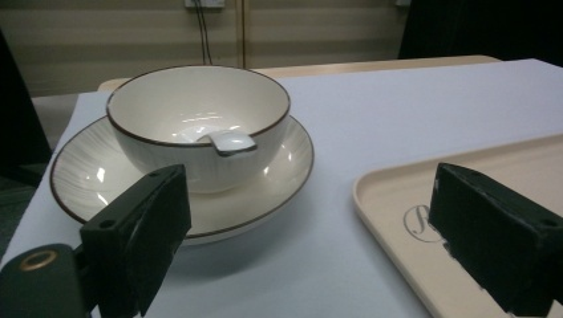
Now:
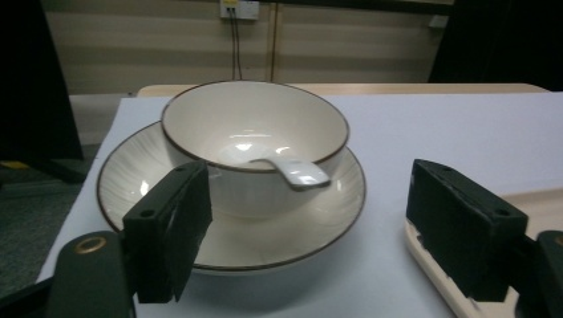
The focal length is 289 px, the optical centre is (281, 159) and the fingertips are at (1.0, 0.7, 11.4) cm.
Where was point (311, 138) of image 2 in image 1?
[257, 114]
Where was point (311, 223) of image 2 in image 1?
[264, 193]
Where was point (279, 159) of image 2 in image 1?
[216, 133]
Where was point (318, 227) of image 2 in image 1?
[269, 196]
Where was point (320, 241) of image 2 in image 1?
[269, 207]
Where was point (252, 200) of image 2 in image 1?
[198, 173]
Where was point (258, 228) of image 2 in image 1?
[213, 202]
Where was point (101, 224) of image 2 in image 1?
[61, 214]
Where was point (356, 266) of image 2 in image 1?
[308, 229]
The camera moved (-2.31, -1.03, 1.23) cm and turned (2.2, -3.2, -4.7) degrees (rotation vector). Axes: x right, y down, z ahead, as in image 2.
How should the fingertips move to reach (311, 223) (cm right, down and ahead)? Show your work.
Match in image 1: (264, 193)
Lens distortion: small
Corrected for the turn = (264, 193) rotated by (-2.2, 3.2, 4.7) degrees = (277, 203)
Shift in x = 277 − 311 = -34 px
Pixels from centre = 277 − 281 = -4 px
Depth = (focal length × move right − pixels from centre × move ahead) ÷ shift = (289 × (-2.31) − (-4) × 1.23) ÷ (-34) = (-667.59 − (-4.92)) ÷ (-34) = -662.67 ÷ (-34) = 19.5 cm
Right of the camera = (x − centre x) × depth ÷ focal length = (311 − 281) × 19.5 ÷ 289 = 2.0 cm
Down from the camera = (y − centre y) × depth ÷ focal length = (223 − 159) × 19.5 ÷ 289 = 4.3 cm
From the fingertips = (right, down, depth) − fingertips = (2.0, 4.3, 19.5) − (1.0, 0.7, 11.4) = (1.0, 3.6, 8.1) cm
Would the fingertips close on that exact spot? no
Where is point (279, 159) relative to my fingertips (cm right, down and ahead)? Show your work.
Match in image 1: (216, 133)
Lens distortion: small
Corrected for the turn = (216, 133) rotated by (-2.2, 3.2, 4.7) degrees = (235, 140)
Shift in x = 235 − 279 = -44 px
Pixels from centre = 235 − 281 = -46 px
Depth = (focal length × move right − pixels from centre × move ahead) ÷ shift = (289 × (-2.31) − (-46) × 1.23) ÷ (-44) = (-667.59 − (-56.58)) ÷ (-44) = -611.01 ÷ (-44) = 13.9 cm
Right of the camera = (x − centre x) × depth ÷ focal length = (279 − 281) × 13.9 ÷ 289 = -0.1 cm
Down from the camera = (y − centre y) × depth ÷ focal length = (159 − 159) × 13.9 ÷ 289 = 0.0 cm
From the fingertips = (right, down, depth) − fingertips = (-0.1, 0.0, 13.9) − (1.0, 0.7, 11.4) = (-1.1, -0.7, 2.5) cm
Would the fingertips close on that exact spot? no
